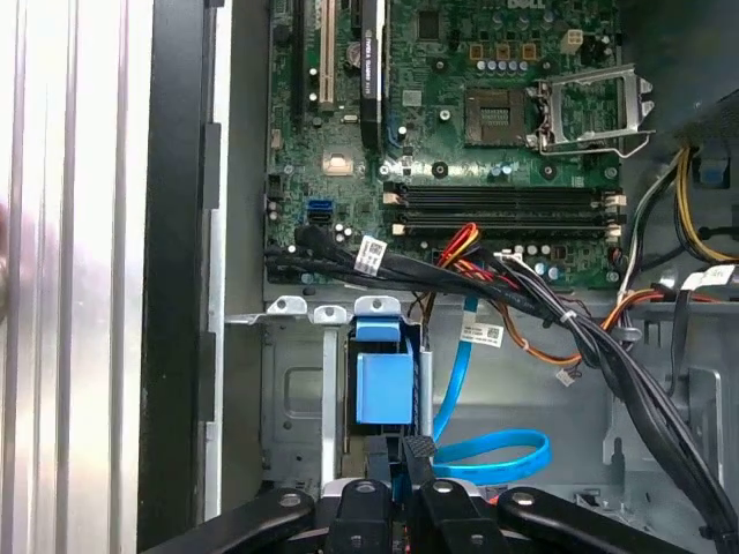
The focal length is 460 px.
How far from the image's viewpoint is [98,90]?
1.139ft

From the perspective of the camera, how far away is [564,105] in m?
0.320

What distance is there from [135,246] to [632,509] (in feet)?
1.299

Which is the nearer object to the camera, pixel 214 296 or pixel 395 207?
pixel 214 296

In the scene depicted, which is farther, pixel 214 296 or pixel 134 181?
pixel 134 181

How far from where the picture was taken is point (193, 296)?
0.525 ft

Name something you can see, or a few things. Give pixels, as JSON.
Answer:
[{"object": "flat blue wire", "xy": [497, 456]}]

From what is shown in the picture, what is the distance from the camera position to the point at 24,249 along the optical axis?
0.342 m

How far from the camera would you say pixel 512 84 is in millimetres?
321

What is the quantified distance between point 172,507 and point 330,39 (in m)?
0.295

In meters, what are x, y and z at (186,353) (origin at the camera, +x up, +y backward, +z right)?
(-0.025, -0.159, -0.063)

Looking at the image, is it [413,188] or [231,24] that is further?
[413,188]

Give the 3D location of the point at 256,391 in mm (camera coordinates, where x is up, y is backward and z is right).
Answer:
(-75, -311, -74)

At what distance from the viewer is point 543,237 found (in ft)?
1.022

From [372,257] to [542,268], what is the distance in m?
0.132

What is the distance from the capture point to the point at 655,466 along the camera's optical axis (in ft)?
0.870

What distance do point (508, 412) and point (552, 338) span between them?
6.1 cm

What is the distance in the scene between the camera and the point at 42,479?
0.335 metres
